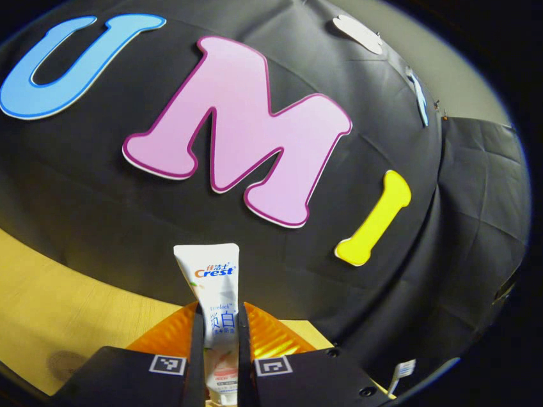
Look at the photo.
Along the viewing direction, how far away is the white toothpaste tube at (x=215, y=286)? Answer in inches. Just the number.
4.2
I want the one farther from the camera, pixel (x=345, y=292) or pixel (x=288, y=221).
pixel (x=345, y=292)
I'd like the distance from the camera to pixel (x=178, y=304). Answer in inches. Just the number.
16.0
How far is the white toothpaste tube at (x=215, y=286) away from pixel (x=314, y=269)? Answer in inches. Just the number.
16.6
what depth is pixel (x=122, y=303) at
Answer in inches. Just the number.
12.2
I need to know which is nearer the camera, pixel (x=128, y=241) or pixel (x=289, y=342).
pixel (x=289, y=342)
